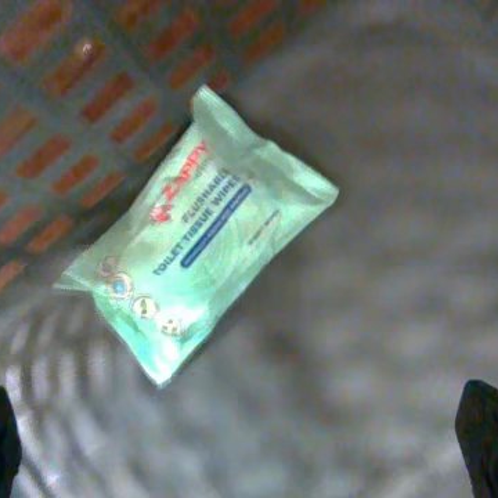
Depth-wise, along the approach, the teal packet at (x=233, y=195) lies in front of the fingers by 13.0 cm.
